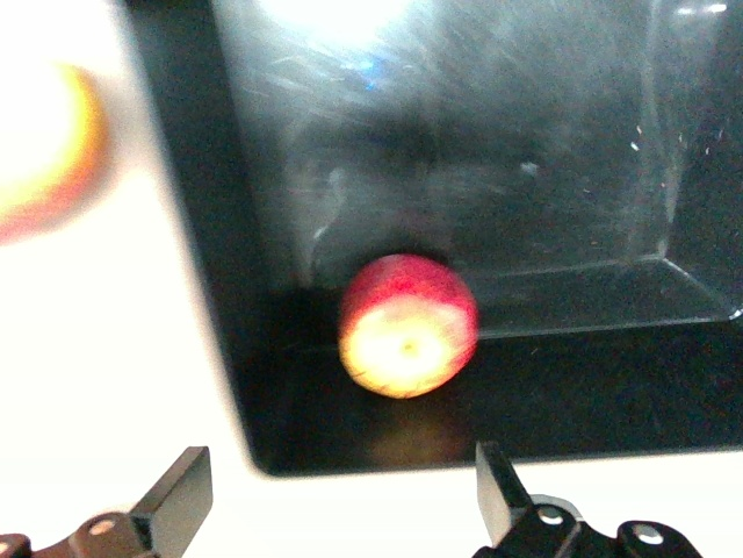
### Based on this wrist cam shot, is the apple near (409, 310) left of where the TCP is now? Write 1 for yes and 0 for no.
0

### Vertical offset of the apple near (409, 310) w.r.t. gripper axis, gripper frame. Report lengths in cm.
up by 4.3 centimetres

### How much does the wrist need to advance for the fingertips to be even with the apple near (409, 310)? Report lengths in cm.
around 6.4 centimetres

